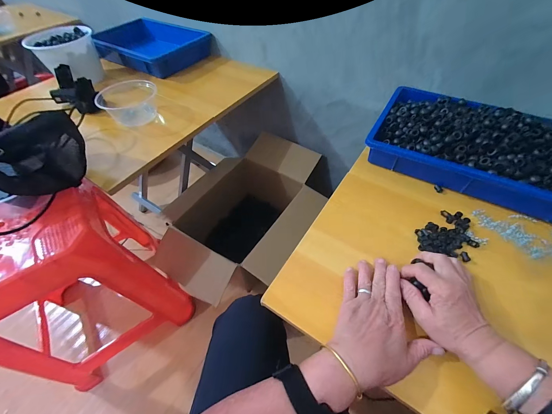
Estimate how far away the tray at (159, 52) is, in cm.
82.6
